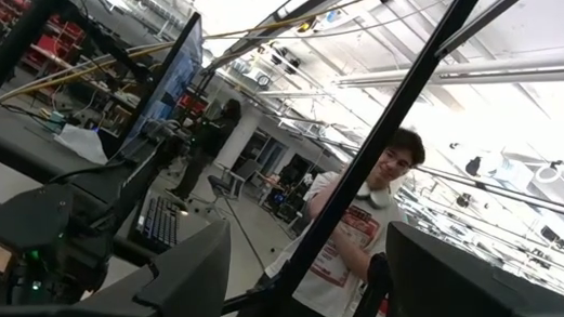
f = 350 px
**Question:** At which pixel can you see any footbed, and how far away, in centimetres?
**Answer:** no footbed visible

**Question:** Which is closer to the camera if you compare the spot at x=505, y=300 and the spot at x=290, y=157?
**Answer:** the spot at x=505, y=300

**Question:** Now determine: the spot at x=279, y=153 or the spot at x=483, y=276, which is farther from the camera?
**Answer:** the spot at x=279, y=153

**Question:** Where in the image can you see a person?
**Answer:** x=355, y=230

